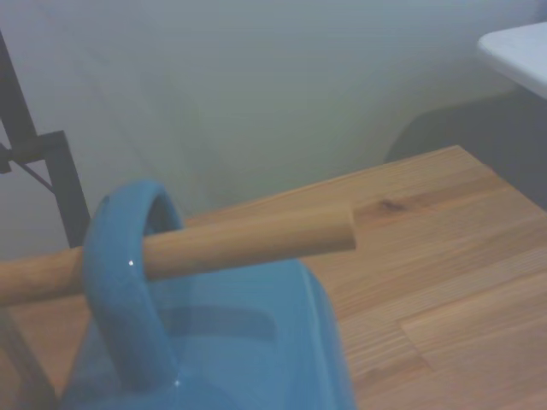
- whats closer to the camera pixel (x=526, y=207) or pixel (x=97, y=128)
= pixel (x=526, y=207)
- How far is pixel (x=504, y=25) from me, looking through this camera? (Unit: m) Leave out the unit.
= 0.833
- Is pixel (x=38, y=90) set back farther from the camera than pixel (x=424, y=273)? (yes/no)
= Yes.
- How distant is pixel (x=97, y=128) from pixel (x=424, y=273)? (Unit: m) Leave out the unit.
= 0.489
